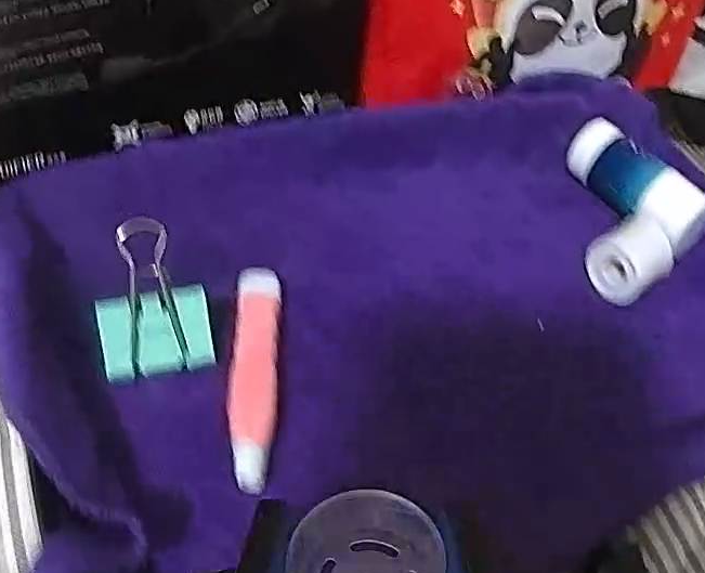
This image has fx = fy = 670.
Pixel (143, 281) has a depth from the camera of 10.5 in.
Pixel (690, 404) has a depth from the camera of 10.0 in.
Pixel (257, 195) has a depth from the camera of 11.6 in.
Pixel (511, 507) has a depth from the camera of 8.5 in.
